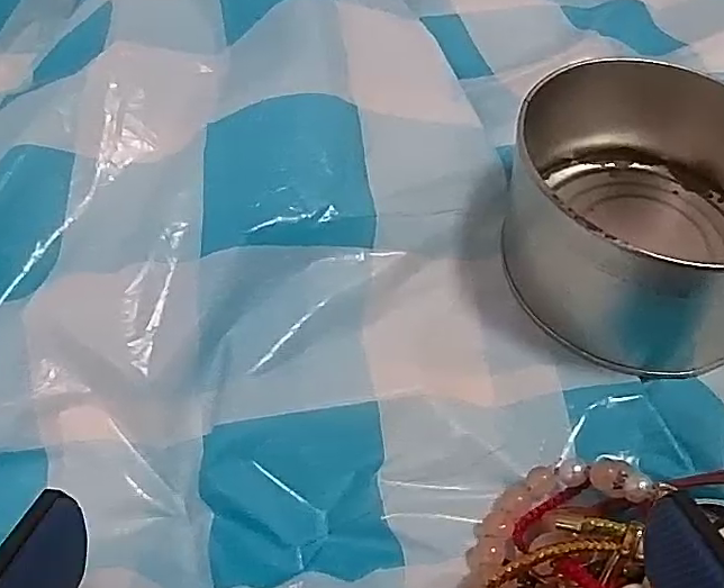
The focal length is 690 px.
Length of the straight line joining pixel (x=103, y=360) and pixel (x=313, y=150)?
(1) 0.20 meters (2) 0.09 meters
(2) 0.09 meters
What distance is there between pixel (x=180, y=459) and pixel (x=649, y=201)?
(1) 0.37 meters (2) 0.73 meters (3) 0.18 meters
(3) 0.18 meters
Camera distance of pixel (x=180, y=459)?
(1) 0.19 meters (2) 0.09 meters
(1) 0.19 meters
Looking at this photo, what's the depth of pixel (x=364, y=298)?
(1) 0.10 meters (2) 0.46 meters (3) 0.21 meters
(3) 0.21 meters
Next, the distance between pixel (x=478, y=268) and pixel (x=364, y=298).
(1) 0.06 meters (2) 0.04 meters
(2) 0.04 meters
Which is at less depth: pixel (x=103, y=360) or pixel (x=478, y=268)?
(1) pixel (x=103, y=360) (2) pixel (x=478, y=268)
(1) pixel (x=103, y=360)
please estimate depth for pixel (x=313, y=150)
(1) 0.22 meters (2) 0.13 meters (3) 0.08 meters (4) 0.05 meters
(1) 0.22 meters
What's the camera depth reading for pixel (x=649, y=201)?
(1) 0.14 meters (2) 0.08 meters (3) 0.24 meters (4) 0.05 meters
(3) 0.24 meters
